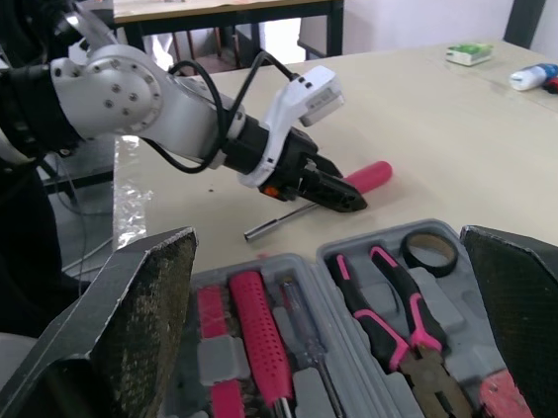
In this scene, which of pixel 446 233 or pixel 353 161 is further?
pixel 353 161

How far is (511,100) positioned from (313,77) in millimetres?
414

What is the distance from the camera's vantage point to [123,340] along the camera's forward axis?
0.203 feet

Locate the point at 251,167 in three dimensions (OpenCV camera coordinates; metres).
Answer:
(-0.023, -0.034, 0.324)

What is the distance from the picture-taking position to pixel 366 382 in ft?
0.705

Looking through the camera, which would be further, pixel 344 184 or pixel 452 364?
pixel 344 184

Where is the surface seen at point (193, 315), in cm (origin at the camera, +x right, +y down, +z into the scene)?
(-6.0, 7.6, 27.2)

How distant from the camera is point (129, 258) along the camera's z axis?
72mm

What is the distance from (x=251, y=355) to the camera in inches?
9.30

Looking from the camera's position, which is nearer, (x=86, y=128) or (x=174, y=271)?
(x=174, y=271)

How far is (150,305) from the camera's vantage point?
0.071 metres

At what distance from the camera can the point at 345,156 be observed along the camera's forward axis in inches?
17.62

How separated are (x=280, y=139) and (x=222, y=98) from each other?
0.184 ft

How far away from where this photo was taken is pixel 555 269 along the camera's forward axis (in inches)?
2.61

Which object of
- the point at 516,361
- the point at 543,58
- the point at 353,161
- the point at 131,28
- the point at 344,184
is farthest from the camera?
the point at 131,28

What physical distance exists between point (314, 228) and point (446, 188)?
0.498ft

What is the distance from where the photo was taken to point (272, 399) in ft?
0.703

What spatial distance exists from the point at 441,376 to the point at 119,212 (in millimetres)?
329

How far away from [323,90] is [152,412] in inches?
10.92

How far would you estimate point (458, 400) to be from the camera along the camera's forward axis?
0.676 ft

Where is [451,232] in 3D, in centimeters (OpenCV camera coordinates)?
(13.8, 1.9, 30.3)

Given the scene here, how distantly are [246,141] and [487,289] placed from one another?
0.247 m

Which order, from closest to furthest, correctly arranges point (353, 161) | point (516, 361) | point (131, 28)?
1. point (516, 361)
2. point (353, 161)
3. point (131, 28)
